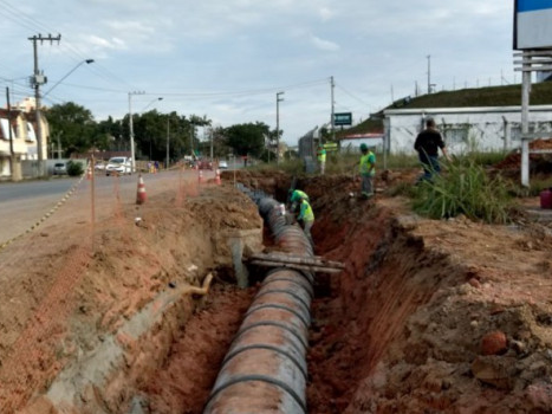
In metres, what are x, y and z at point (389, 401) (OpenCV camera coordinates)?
(0.79, 1.36, 4.40)

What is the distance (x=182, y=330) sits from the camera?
7.67 meters

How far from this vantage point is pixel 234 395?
198 inches

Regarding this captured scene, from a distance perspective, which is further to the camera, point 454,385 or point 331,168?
point 331,168

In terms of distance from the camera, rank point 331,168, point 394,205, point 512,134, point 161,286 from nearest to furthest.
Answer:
point 161,286 < point 394,205 < point 331,168 < point 512,134

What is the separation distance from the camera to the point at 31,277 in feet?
17.7

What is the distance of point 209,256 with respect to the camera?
1025 cm

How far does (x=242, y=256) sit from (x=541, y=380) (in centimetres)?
716

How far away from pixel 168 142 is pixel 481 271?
2430 inches

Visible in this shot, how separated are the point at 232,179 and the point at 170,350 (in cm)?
1897

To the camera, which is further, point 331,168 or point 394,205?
point 331,168

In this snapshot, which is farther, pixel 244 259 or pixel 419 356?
pixel 244 259

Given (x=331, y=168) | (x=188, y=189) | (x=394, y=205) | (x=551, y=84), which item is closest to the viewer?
(x=394, y=205)

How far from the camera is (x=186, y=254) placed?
9243 millimetres

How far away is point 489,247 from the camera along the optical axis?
23.1 ft

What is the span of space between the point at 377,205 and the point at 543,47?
4142 mm

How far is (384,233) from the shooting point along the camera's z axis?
972cm

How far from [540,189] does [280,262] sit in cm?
548

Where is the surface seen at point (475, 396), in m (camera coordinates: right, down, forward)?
(1.16, 1.11, 3.72)

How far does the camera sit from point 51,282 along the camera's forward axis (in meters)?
5.47

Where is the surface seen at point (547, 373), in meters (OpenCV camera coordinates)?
(1.44, 0.88, 3.44)

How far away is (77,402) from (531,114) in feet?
96.8

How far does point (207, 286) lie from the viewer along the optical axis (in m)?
8.99
